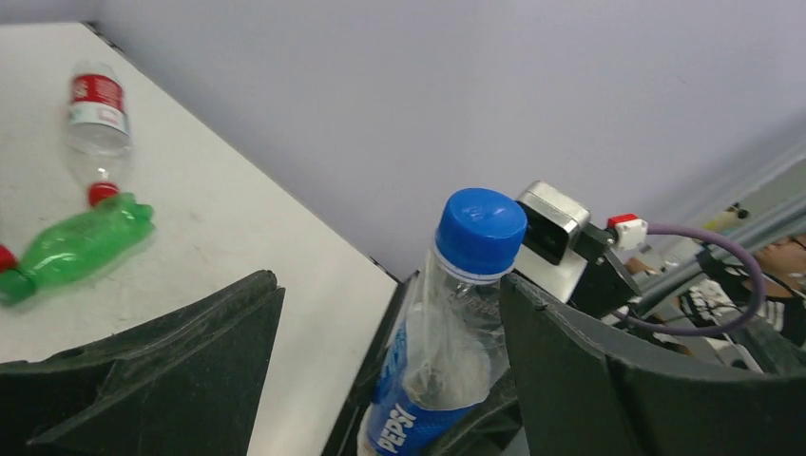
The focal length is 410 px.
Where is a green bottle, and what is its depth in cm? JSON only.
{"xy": [85, 241], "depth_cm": 41.6}
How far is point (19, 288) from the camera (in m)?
0.366
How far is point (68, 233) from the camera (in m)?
0.404
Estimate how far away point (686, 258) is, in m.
0.668
